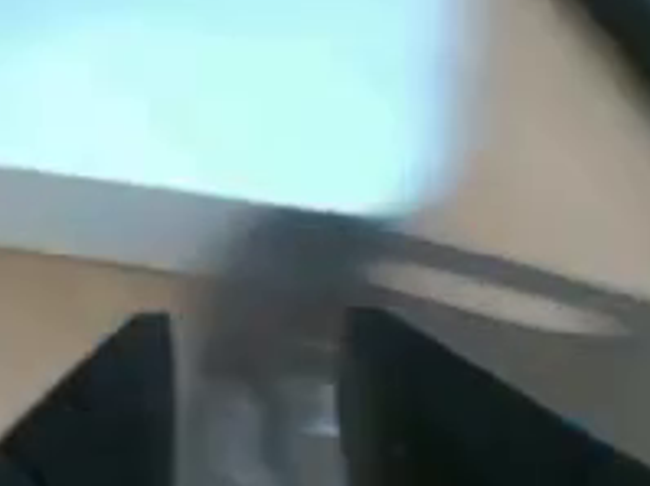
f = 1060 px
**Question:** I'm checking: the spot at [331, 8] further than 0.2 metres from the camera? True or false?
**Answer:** true

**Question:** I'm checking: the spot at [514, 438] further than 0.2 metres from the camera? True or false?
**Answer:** false

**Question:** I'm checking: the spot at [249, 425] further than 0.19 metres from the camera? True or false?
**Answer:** true

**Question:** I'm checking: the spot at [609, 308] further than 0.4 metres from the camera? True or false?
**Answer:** false

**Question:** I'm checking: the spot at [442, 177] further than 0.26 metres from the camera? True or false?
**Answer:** true

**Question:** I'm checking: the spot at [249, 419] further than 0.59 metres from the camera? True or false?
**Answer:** false

